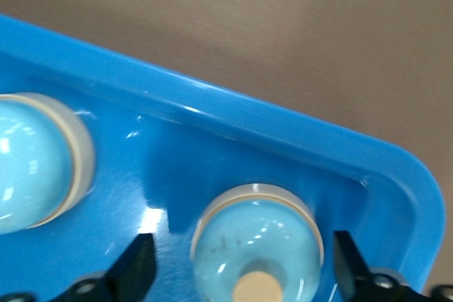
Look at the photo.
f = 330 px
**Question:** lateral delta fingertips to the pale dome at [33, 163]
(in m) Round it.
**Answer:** left: 0.08 m

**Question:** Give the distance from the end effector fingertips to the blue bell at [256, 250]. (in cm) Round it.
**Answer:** 4 cm

